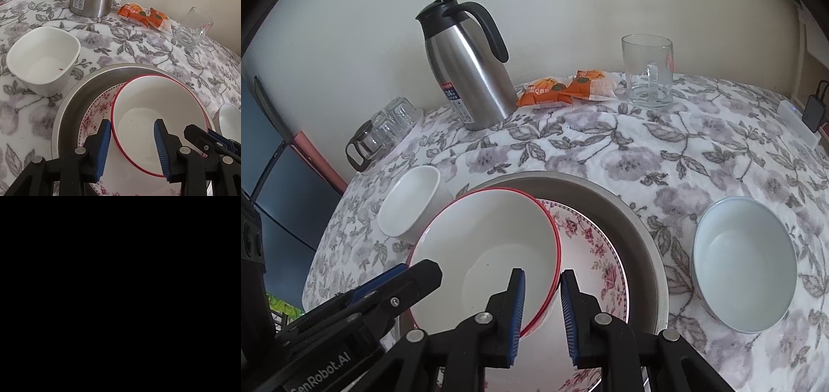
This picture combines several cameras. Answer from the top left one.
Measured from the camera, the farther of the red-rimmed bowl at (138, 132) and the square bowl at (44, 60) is the square bowl.
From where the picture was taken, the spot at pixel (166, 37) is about 378 millimetres away.
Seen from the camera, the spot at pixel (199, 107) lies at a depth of 162 millimetres.
